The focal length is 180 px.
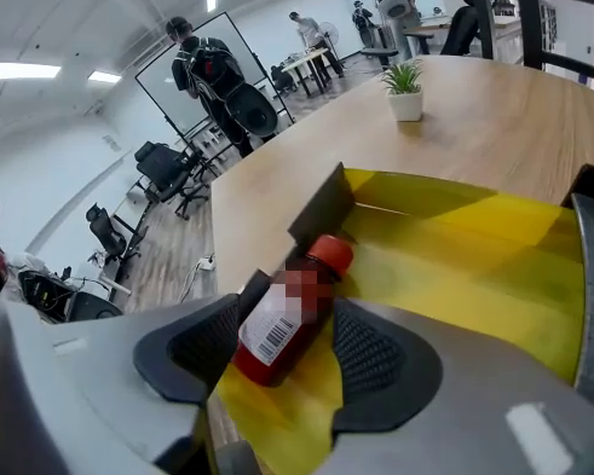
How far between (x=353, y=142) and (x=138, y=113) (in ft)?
20.549

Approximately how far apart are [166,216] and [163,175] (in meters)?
1.001

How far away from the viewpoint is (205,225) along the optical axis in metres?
1.977

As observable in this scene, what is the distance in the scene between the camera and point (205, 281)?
4.692 ft

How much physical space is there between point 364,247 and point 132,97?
642.7 centimetres

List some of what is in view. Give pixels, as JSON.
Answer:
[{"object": "yellow-lined box", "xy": [480, 259]}, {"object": "small red bottle", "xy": [290, 307]}]

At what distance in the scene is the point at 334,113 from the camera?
0.340 m

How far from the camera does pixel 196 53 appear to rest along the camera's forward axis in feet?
2.453

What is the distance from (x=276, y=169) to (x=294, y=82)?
5735 millimetres

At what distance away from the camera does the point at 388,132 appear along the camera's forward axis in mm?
229

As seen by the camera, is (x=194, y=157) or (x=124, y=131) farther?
(x=124, y=131)

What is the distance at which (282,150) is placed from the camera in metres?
0.341

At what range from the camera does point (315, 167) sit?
25.9 cm

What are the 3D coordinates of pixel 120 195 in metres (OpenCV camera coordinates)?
(-4.176, -0.871, 3.147)

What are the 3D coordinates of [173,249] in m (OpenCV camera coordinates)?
(-1.530, 0.188, 2.011)

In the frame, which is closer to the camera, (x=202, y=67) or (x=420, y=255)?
(x=420, y=255)

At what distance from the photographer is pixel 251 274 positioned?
0.200m

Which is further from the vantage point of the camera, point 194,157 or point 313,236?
point 194,157
